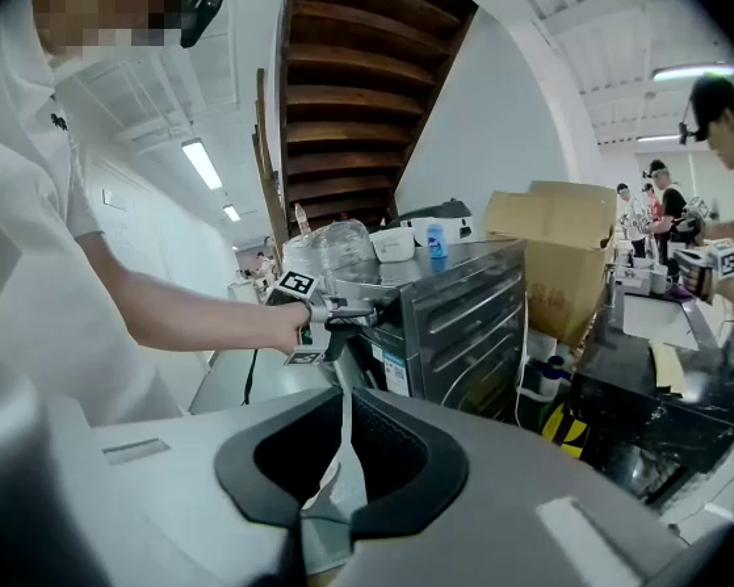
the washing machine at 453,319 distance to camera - 0.4 m
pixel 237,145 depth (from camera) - 1.8 m
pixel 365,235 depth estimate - 1.3 m
